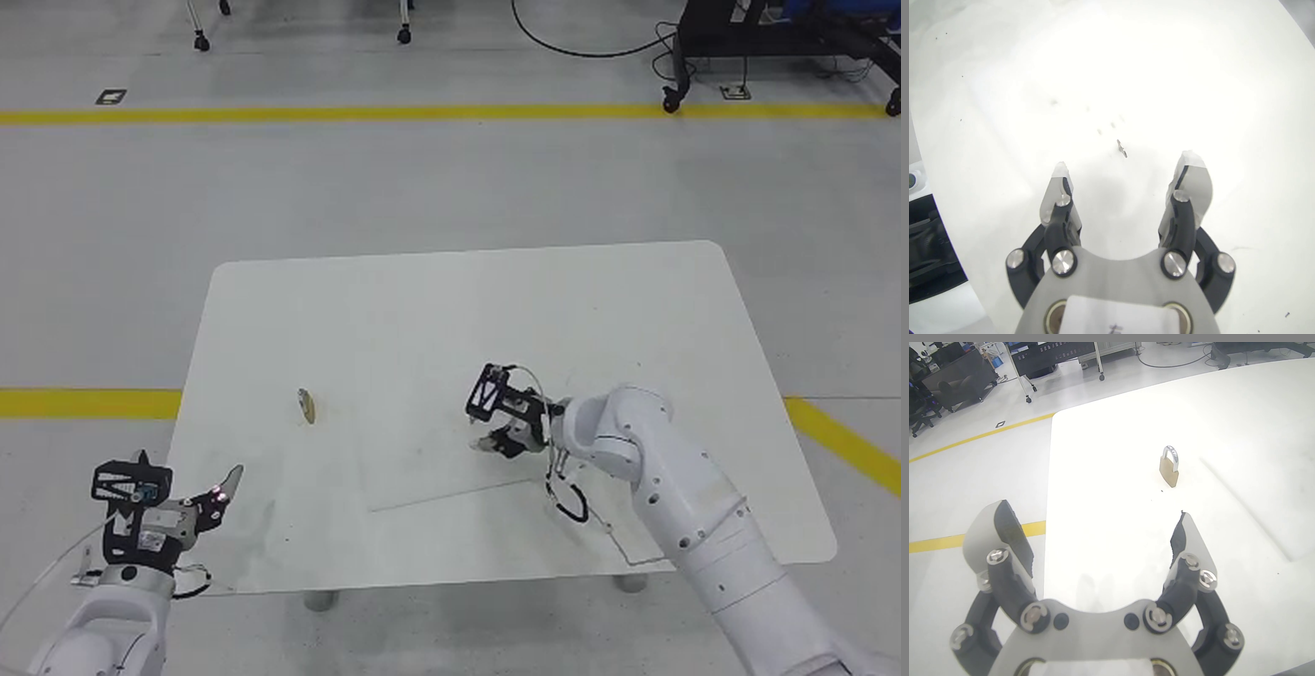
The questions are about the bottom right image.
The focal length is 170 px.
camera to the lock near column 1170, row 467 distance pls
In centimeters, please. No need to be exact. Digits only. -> 27
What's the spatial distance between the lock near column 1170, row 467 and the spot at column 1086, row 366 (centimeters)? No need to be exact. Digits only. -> 338
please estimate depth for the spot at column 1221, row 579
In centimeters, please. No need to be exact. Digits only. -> 21
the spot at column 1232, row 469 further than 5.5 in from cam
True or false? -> true
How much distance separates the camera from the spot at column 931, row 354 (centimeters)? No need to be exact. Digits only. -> 256
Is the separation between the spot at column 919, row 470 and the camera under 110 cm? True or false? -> false
